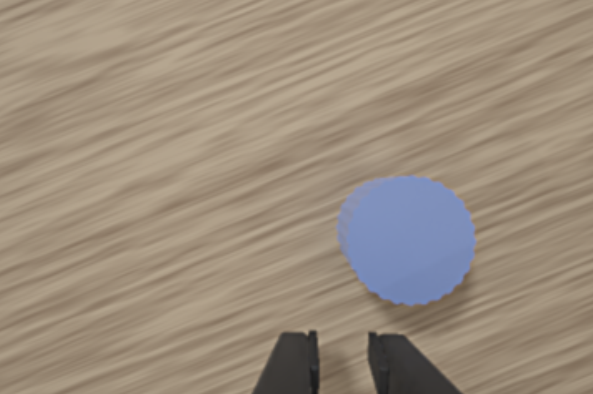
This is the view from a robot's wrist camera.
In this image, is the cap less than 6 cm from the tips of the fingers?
yes
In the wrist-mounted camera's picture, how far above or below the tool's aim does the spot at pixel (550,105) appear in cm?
5.0 cm up
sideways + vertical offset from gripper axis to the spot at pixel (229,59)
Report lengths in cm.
2.7 cm left / 6.2 cm up
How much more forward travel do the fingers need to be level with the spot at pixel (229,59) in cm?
approximately 3.0 cm
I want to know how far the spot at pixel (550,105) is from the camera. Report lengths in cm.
approximately 11.6 cm
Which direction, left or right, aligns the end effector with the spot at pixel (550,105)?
right
